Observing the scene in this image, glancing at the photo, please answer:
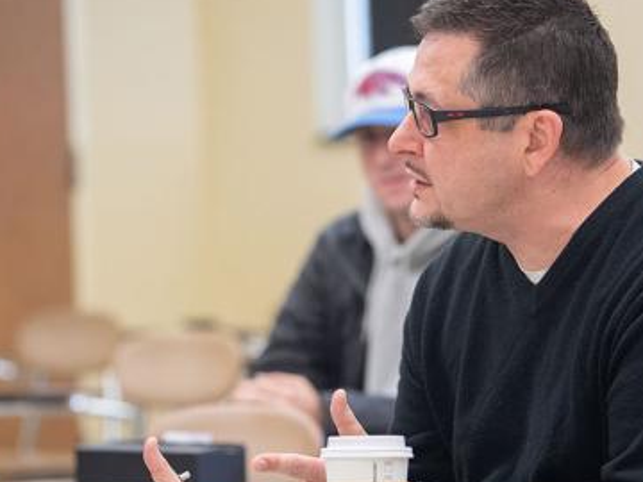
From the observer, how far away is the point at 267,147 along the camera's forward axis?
15.9 metres

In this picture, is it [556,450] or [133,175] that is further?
[133,175]

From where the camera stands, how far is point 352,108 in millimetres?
8067

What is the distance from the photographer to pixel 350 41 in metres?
15.4

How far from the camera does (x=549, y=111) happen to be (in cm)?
441

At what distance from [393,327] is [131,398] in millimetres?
3794

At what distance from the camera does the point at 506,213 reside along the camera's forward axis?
452 cm

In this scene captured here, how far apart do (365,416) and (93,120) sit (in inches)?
337

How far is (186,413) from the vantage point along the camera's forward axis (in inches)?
284

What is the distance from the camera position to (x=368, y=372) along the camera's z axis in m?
8.14

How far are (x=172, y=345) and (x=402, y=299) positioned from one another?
3801 millimetres

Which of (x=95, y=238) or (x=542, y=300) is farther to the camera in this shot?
(x=95, y=238)

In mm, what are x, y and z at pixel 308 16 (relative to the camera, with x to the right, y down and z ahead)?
(-60, -1006, 15593)

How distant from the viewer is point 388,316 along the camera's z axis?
8.05 meters

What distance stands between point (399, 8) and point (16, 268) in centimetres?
202

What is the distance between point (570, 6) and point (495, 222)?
32 cm

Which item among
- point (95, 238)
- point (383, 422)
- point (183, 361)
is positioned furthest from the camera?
point (95, 238)

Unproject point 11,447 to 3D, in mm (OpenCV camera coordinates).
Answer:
(-1336, 889, 14957)

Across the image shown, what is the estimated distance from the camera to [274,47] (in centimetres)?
1580

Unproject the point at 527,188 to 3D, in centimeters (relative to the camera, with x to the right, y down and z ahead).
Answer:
(27, -7, 449)

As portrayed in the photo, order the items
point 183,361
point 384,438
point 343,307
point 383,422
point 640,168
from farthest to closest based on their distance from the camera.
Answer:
point 183,361, point 343,307, point 383,422, point 640,168, point 384,438

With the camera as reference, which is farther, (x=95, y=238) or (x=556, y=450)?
(x=95, y=238)

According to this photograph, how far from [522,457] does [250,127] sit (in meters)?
11.7
